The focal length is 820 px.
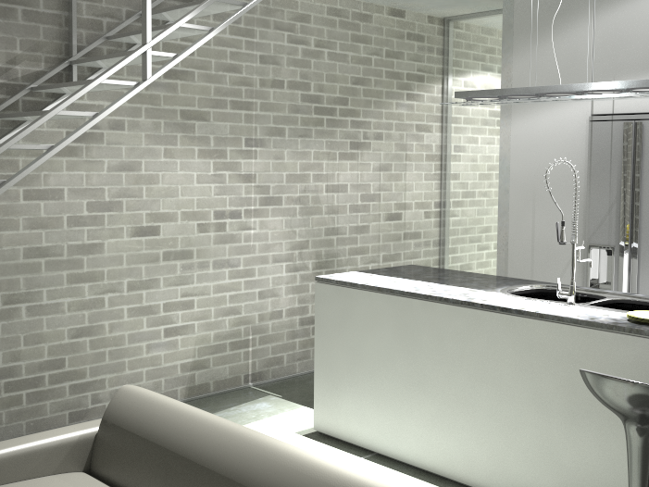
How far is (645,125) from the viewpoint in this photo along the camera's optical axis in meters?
5.34

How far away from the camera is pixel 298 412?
5.56m

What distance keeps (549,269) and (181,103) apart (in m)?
2.89

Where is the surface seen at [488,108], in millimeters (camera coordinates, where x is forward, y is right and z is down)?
(7082, 1429, -1175)

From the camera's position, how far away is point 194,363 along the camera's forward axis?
5.84 metres

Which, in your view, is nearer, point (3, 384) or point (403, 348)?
point (403, 348)

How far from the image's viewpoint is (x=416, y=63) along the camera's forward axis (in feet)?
23.5

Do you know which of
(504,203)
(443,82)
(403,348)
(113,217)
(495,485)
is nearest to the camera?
(495,485)

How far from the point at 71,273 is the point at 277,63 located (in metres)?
2.18

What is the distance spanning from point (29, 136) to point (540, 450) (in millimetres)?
3359

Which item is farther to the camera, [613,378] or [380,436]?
[380,436]

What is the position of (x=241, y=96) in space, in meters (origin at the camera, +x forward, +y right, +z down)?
(5.91, -0.60, -1.06)

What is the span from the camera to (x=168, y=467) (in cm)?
313

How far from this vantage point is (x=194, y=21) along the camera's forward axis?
5601 millimetres

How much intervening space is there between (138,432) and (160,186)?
2504 millimetres

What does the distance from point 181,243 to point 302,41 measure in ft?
6.06

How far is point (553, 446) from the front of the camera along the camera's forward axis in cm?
388

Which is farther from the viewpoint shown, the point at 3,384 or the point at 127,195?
the point at 127,195

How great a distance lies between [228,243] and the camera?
595 cm

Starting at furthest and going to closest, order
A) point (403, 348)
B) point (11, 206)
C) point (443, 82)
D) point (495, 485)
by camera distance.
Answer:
point (443, 82) > point (11, 206) > point (403, 348) > point (495, 485)

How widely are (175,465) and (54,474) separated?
2.17 ft

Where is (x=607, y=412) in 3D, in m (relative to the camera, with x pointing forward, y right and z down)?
(3.66, 1.27, 0.75)

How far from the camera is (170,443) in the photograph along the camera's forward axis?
3.16 meters
